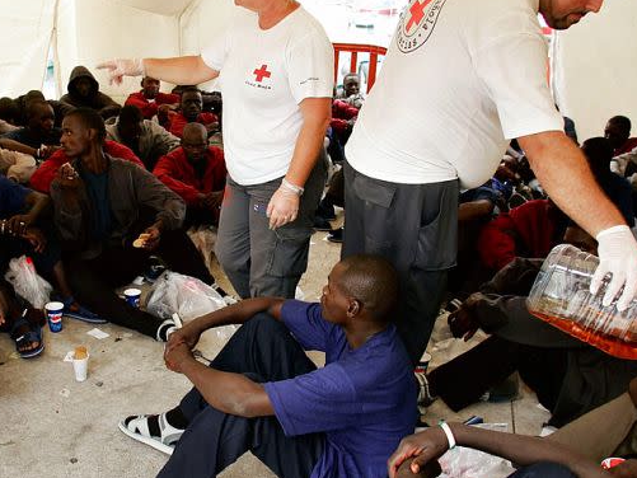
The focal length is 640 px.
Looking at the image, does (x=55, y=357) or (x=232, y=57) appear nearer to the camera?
(x=232, y=57)

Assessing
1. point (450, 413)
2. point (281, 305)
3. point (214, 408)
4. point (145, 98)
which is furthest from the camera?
point (145, 98)

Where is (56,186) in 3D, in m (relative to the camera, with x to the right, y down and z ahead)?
(-1.22, -0.25, 2.98)

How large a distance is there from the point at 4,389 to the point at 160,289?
2.87 ft

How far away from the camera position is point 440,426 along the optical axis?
1420mm

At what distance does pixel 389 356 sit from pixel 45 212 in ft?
7.05

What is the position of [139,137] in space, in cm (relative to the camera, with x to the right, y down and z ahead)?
(-125, -71, 447)

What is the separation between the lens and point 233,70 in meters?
2.22

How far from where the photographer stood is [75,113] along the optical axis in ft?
9.72

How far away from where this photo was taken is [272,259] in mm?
2290

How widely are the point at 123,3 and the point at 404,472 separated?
263 inches

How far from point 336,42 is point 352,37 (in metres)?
0.39

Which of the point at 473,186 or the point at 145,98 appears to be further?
the point at 145,98

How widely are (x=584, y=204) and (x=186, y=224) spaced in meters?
2.75

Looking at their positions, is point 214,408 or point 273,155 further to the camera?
point 273,155

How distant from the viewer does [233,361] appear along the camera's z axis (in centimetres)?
196

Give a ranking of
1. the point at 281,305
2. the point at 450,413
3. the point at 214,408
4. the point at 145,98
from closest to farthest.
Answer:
the point at 214,408 → the point at 281,305 → the point at 450,413 → the point at 145,98

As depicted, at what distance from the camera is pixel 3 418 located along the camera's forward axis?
7.32 ft

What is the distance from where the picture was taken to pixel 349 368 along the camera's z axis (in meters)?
1.61

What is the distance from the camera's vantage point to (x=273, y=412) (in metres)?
1.57

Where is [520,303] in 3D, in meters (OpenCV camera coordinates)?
(0.71, 0.22, 2.24)

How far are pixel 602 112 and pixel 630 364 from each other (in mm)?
5694

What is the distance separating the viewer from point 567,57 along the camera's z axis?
7.21 meters
